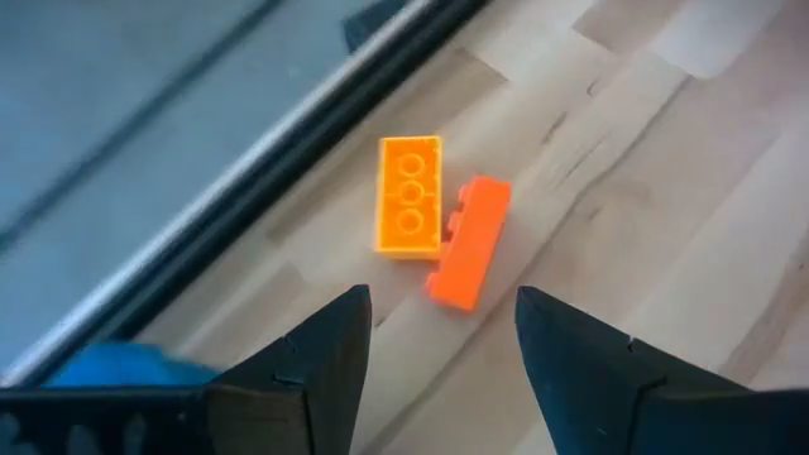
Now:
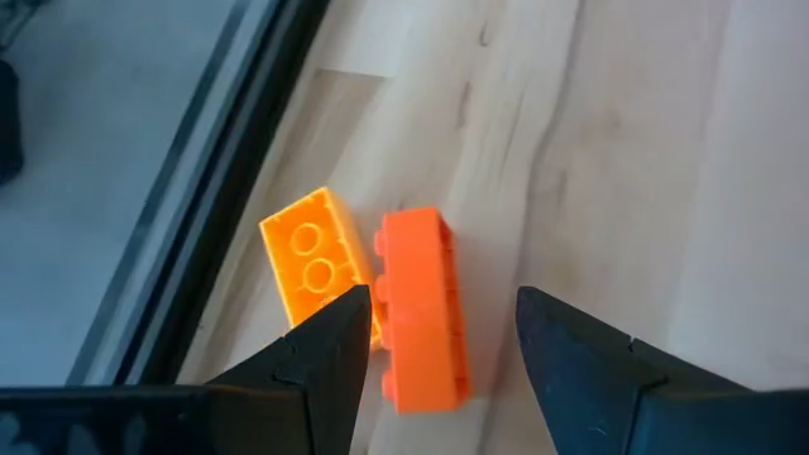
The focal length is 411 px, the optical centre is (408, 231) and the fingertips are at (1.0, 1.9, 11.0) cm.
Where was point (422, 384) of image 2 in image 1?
[455, 289]
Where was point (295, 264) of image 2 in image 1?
[396, 178]
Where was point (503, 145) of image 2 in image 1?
[568, 170]
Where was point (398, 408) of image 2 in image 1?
[433, 297]
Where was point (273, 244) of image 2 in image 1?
[386, 157]
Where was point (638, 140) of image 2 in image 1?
[656, 213]
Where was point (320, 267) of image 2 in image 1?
[414, 188]
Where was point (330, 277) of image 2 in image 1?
[418, 198]
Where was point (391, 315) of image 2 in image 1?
[453, 239]
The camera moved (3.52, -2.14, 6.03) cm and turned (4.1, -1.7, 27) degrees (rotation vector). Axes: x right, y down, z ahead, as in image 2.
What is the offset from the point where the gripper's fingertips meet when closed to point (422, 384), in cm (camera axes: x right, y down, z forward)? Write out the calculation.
Match in image 1: (455, 289)
Lens distortion: small
Without the rotation = (455, 289) rotated by (-4.1, 1.7, -27) degrees = (496, 288)
Shift in y = 288 − 384 = -96 px
Pixels from centre = 288 − 231 = 57 px
Depth = (focal length × move down − pixels from centre × move ahead) ÷ shift = (411 × (-2.14) − 57 × 6.03) ÷ (-96) = (-879.54 − 343.71) ÷ (-96) = -1223.25 ÷ (-96) = 12.7 cm
Right of the camera = (x − centre x) × depth ÷ focal length = (422 − 408) × 12.7 ÷ 411 = 0.4 cm
Down from the camera = (y − centre y) × depth ÷ focal length = (384 − 231) × 12.7 ÷ 411 = 4.7 cm
Offset = (right, down, depth) − fingertips = (0.4, 4.7, 12.7) − (1.0, 1.9, 11.0) = (-0.6, 2.8, 1.7) cm
If I closed now, would that point be between the fingertips? no
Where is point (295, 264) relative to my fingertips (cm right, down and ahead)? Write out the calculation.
Match in image 1: (396, 178)
Lens distortion: small
Without the rotation = (396, 178) rotated by (-4.1, 1.7, -27) degrees = (392, 215)
Shift in x = 392 − 295 = 97 px
Pixels from centre = 392 − 408 = -16 px
Depth = (focal length × move right − pixels from centre × move ahead) ÷ shift = (411 × 3.52 − (-16) × 6.03) ÷ 97 = (1446.72 − (-96.48)) ÷ 97 = 1543.2 ÷ 97 = 15.9 cm
Right of the camera = (x − centre x) × depth ÷ focal length = (295 − 408) × 15.9 ÷ 411 = -4.4 cm
Down from the camera = (y − centre y) × depth ÷ focal length = (264 − 231) × 15.9 ÷ 411 = 1.3 cm
Offset = (right, down, depth) − fingertips = (-4.4, 1.3, 15.9) − (1.0, 1.9, 11.0) = (-5.4, -0.6, 4.9) cm
If I closed now, would that point be between the fingertips? no
